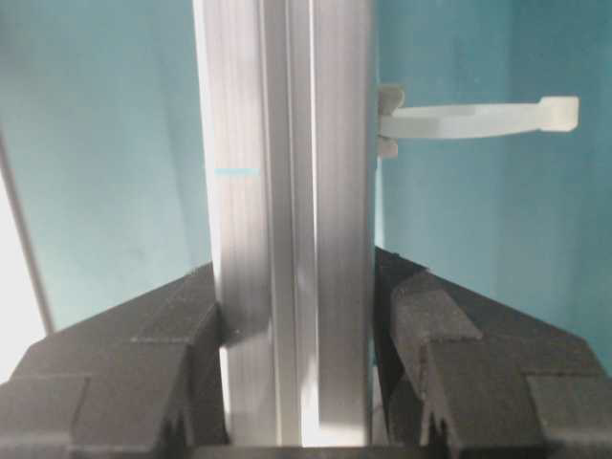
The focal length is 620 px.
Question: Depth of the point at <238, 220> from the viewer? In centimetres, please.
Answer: Roughly 10.6 cm from the viewpoint.

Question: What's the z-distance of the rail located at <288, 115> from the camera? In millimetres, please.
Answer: Depth: 103 mm.

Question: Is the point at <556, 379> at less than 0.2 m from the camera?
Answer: Yep

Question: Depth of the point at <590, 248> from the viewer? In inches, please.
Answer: Close to 15.4 in.

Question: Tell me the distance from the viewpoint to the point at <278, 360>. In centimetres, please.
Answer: Maybe 11.5 cm.

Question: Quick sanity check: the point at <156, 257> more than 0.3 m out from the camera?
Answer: Yep

